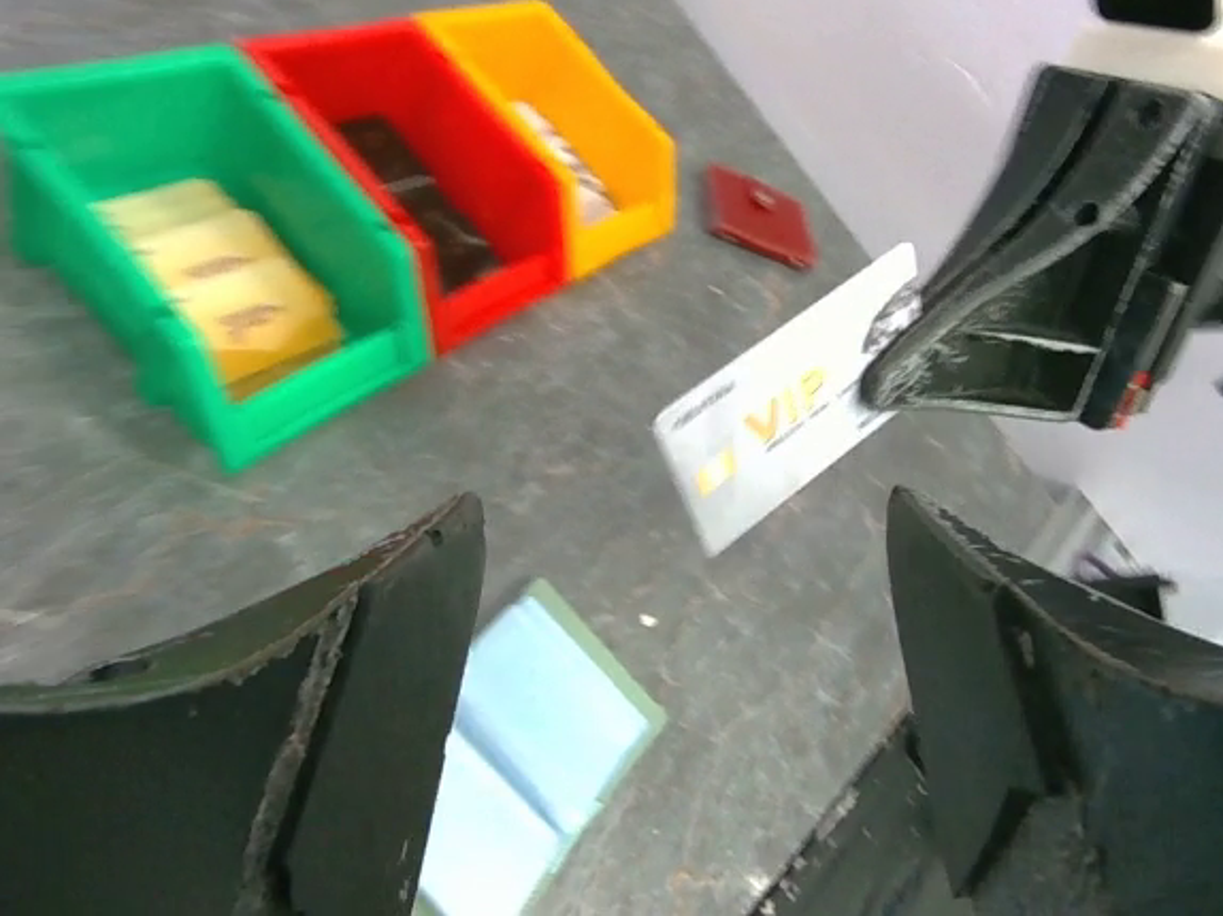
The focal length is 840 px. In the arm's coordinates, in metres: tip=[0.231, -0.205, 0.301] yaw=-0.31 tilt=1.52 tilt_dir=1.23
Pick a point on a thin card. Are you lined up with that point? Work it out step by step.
Thin card: pixel (778, 414)
Going straight down, the gripper lands at: (333, 810)
Offset right in the image ≈ 0.045 m
Offset up in the image ≈ 0.057 m
Image right, in the arm's axes = (cos(yaw), sin(yaw)) = (cos(-0.31), sin(-0.31)) = (0.952, -0.305)
Image up, in the arm's axes = (-sin(yaw), cos(yaw)) = (0.305, 0.952)
Move = offset right · image right + offset up · image up = 0.045 · (0.952, -0.305) + 0.057 · (0.305, 0.952) = (0.060, 0.041) m
Target = tip + move = (0.231, -0.205) + (0.060, 0.041) = (0.291, -0.164) m
Length of the move = √(0.060² + 0.041²) = 0.073 m
Lined up (within 0.02 m)? 0.073 ≥ 0.02, so no
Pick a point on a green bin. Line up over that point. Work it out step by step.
Green bin: pixel (101, 128)
Going straight down, the gripper lands at: (333, 810)
Offset right in the image ≈ -0.183 m
Offset up in the image ≈ 0.260 m
Image right, in the arm's axes = (cos(yaw), sin(yaw)) = (cos(-0.31), sin(-0.31)) = (0.952, -0.305)
Image up, in the arm's axes = (-sin(yaw), cos(yaw)) = (0.305, 0.952)
Move = offset right · image right + offset up · image up = -0.183 · (0.952, -0.305) + 0.260 · (0.305, 0.952) = (-0.095, 0.303) m
Target = tip + move = (0.231, -0.205) + (-0.095, 0.303) = (0.136, 0.098) m
Length of the move = √((-0.095)² + 0.303²) = 0.318 m
Lined up to begin with (within 0.02 m)? 0.318 ≥ 0.02, so no
